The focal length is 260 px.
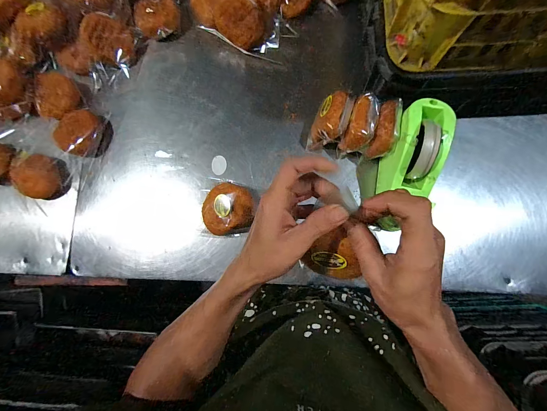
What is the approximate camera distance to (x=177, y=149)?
52.2 cm

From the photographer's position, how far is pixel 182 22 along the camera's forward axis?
0.557m

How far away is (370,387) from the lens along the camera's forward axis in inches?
10.35

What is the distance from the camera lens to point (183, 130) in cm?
52.4

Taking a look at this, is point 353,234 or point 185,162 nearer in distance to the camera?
point 353,234

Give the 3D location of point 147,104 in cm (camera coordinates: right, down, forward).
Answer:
(-26.6, -21.3, 54.2)

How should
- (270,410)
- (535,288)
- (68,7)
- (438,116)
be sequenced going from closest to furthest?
(270,410)
(438,116)
(535,288)
(68,7)

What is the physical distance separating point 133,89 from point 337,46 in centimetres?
44.3

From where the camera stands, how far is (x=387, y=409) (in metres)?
0.241

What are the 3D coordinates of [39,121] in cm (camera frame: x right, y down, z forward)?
(-46.8, -16.8, 51.3)

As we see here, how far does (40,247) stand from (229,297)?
51.0 cm

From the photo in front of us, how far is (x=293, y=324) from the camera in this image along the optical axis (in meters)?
0.345

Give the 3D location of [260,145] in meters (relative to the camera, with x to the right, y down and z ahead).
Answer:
(-0.027, -0.121, 0.516)

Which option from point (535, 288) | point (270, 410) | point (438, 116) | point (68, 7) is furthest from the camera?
point (68, 7)

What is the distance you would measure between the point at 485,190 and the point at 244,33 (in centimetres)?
55.1

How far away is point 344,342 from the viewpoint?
1.038ft

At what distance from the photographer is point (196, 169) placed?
51.1 cm

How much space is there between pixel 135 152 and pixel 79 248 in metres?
0.223

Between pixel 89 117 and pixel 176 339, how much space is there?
50.5 cm

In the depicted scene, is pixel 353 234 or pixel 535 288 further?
pixel 535 288

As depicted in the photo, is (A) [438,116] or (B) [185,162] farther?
(B) [185,162]

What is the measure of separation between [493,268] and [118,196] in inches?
28.17

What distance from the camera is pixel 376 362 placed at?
0.965ft
